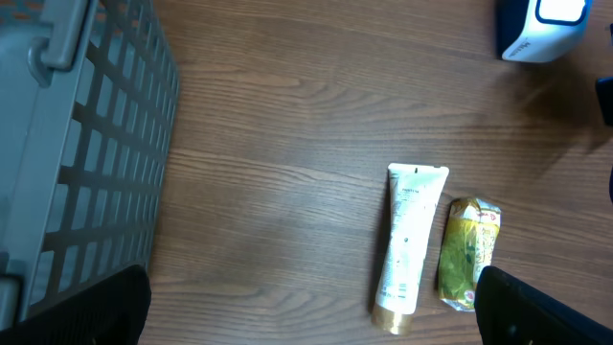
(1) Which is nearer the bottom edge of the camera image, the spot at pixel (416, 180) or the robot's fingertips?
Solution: the robot's fingertips
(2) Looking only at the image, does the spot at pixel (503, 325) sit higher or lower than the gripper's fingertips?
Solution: lower
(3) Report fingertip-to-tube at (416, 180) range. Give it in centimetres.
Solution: 33.6 cm
